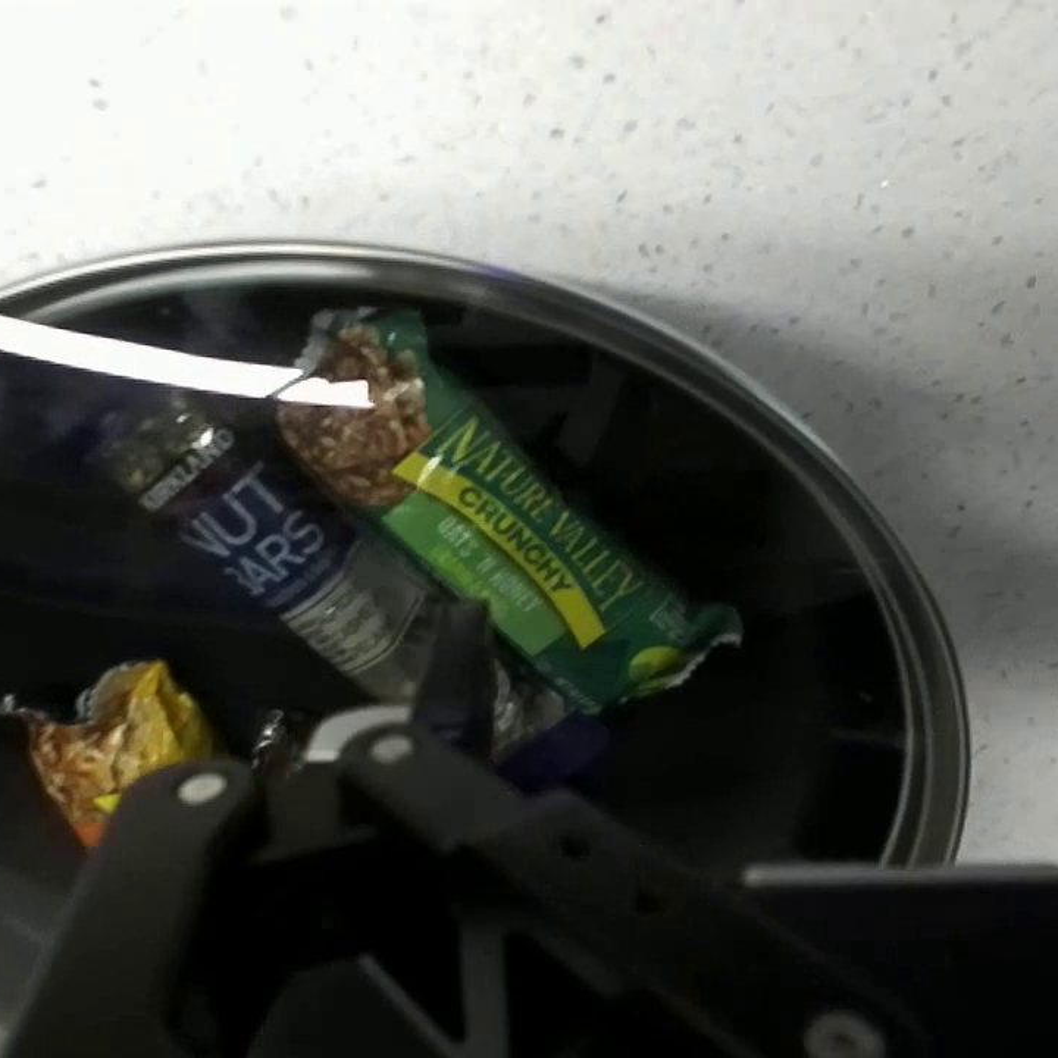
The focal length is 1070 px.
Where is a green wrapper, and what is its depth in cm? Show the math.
Location: (415, 457)
Edges: (309, 342), (673, 682)
Size in pixels = sqrt((673 - 309)^2 + (682 - 342)^2) = 498 px
Physical size: about 12.5 cm
Depth = focal length * physical size / size in pixels = 1070 * 12.5 / 498 = 26.9 cm
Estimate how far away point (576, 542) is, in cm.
25.8
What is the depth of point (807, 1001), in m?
0.072
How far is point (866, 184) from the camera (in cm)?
25.2
